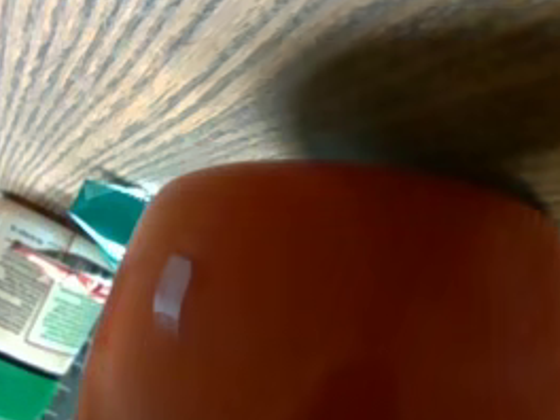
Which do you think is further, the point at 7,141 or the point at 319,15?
the point at 7,141

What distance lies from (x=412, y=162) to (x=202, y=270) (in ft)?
0.103

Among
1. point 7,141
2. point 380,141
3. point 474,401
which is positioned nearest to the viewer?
point 474,401

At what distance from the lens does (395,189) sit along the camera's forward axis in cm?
7.2

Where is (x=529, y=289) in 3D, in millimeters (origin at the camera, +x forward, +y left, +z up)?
(71, -26, -8)

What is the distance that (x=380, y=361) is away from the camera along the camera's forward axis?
0.064 meters

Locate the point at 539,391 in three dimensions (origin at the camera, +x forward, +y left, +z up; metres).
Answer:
(0.067, -0.026, -0.018)

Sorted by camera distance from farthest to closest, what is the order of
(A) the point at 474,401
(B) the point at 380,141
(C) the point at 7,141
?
1. (C) the point at 7,141
2. (B) the point at 380,141
3. (A) the point at 474,401

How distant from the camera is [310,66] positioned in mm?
76

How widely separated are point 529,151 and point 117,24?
0.054m

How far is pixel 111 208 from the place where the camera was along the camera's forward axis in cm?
17.5

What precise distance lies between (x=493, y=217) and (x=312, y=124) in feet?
0.091

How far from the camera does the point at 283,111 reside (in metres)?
0.091

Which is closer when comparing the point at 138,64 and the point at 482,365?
the point at 482,365

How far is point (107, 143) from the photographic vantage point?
0.147m

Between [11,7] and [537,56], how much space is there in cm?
7.8

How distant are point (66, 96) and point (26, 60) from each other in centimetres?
1.0

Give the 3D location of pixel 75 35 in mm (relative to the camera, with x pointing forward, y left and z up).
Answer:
(100, 29, 25)

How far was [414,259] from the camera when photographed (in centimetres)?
6.7

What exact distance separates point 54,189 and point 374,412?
0.639 feet

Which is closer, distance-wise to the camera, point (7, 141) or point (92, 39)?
point (92, 39)

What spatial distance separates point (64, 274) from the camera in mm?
290

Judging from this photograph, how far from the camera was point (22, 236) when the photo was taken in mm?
289
